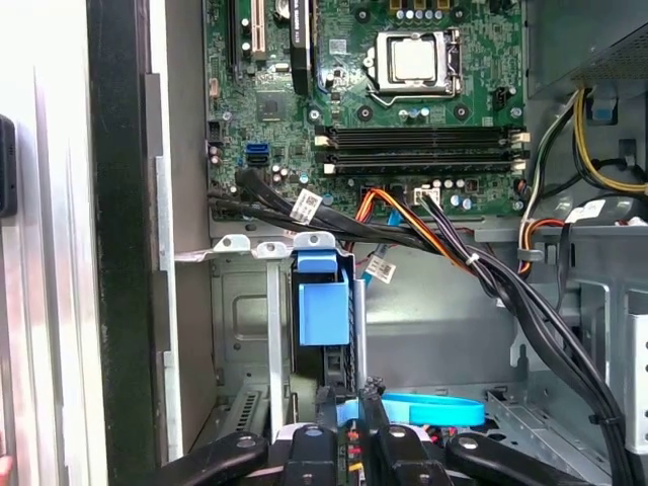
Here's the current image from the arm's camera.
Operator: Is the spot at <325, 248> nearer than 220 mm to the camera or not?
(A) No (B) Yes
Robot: (B)
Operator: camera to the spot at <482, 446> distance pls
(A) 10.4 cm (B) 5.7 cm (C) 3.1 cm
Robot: (A)
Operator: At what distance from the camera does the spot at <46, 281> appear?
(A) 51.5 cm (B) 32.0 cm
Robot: (B)
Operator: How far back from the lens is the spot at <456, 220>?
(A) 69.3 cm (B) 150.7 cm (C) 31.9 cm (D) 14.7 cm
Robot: (C)
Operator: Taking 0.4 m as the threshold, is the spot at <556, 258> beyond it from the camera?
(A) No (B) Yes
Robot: (A)
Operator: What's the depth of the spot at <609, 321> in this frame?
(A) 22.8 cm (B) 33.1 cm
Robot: (A)
